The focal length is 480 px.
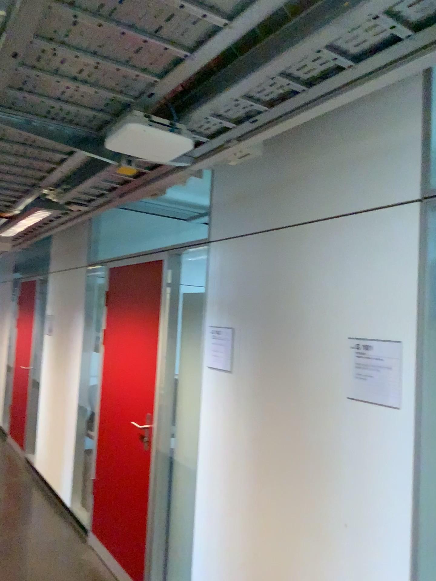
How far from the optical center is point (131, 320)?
10.9 feet

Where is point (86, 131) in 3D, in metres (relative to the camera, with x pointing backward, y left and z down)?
(-1.54, 0.42, -0.49)

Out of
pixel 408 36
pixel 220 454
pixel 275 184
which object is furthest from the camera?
pixel 220 454

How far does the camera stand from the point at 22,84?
1.23 meters

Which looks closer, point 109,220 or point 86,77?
point 86,77

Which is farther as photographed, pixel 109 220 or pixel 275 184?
pixel 109 220

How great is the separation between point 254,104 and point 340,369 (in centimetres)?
96

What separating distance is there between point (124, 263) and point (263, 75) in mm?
2423

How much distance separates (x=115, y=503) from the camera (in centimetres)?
327

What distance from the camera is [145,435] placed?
2949mm

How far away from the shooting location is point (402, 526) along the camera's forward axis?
57.8 inches

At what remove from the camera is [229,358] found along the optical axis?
232 centimetres

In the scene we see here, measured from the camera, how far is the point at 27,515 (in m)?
4.03

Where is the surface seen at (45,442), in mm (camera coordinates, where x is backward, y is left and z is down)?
(-4855, 1727, 1594)

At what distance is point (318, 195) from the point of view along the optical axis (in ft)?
6.23

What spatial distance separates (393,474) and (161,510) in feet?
5.81

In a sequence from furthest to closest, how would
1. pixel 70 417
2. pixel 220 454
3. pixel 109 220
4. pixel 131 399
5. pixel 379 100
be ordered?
pixel 70 417, pixel 109 220, pixel 131 399, pixel 220 454, pixel 379 100

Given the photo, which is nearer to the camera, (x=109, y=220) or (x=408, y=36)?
(x=408, y=36)

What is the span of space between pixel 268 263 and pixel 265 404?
1.99 feet

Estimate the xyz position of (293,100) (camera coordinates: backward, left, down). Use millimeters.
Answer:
(-1269, -199, -485)

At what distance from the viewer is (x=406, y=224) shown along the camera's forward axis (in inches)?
60.4

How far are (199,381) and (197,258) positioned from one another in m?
0.72

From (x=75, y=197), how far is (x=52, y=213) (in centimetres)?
43
